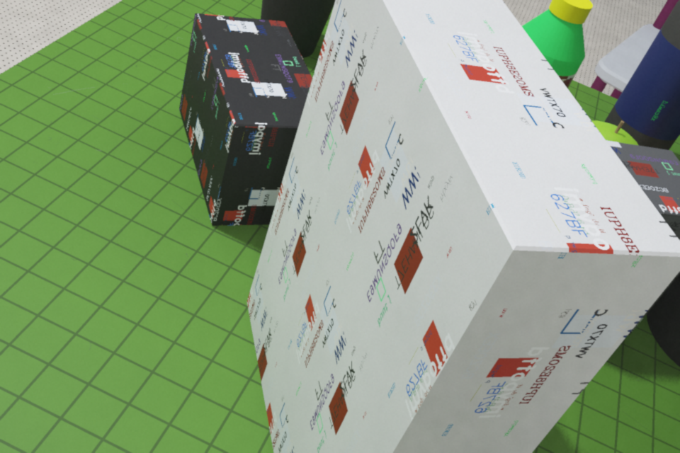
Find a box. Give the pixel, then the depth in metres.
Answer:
(242,112), 0.441 metres

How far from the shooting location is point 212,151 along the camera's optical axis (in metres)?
0.476

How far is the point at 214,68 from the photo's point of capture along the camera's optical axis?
469 mm

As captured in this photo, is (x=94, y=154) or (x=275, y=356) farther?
(x=94, y=154)

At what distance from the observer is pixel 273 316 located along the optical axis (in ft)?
1.273

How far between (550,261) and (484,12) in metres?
0.129

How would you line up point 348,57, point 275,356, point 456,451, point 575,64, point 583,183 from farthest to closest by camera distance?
1. point 575,64
2. point 275,356
3. point 348,57
4. point 456,451
5. point 583,183

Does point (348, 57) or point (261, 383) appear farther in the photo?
point (261, 383)

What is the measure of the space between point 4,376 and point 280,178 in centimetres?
19.0

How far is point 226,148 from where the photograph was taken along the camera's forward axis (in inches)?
17.64

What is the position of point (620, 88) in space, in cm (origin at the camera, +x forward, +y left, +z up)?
(168.5, -61.4, 30.2)

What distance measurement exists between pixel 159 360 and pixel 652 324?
33.2 centimetres

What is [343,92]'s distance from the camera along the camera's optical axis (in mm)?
306

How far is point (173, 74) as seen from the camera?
59.3cm

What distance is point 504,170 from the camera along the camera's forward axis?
8.30 inches

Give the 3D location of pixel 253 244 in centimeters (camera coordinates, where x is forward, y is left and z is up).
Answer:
(48.0, 5.4, -1.1)

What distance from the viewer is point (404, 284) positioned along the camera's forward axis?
0.802ft

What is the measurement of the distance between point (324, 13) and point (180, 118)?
0.164 metres
